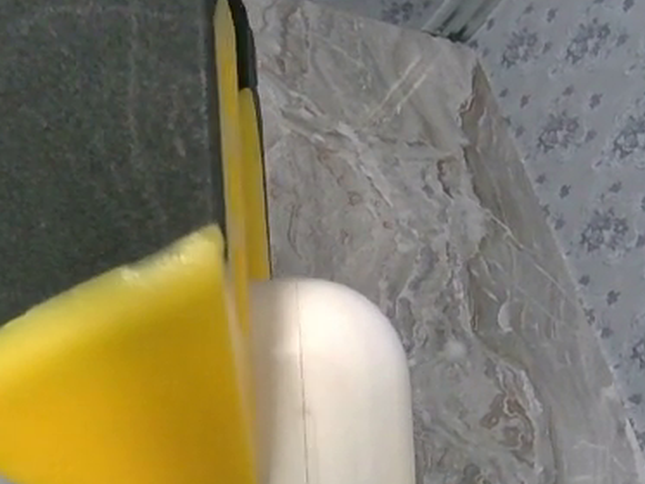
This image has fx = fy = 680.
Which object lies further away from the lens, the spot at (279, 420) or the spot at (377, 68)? the spot at (377, 68)
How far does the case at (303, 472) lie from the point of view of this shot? around 0.081 m
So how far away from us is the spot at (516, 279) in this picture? around 0.599 m
